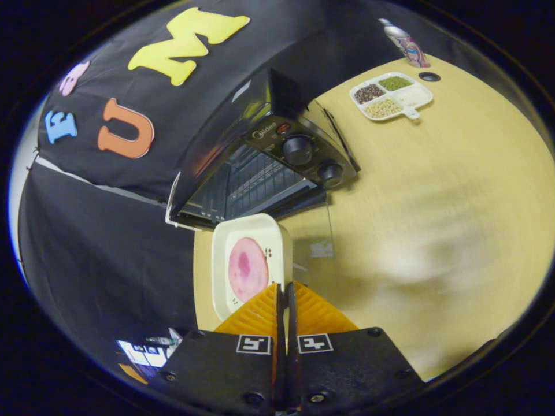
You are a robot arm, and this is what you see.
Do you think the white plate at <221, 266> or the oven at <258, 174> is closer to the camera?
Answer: The white plate
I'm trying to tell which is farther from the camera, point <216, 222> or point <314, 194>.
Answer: Point <216, 222>
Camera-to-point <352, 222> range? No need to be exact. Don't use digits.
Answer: Twenty-eight centimetres
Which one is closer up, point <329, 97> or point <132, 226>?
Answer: Point <329, 97>
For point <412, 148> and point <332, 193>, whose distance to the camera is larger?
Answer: Point <332, 193>
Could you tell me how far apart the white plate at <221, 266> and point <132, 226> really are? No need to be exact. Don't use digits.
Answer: Ninety-four centimetres
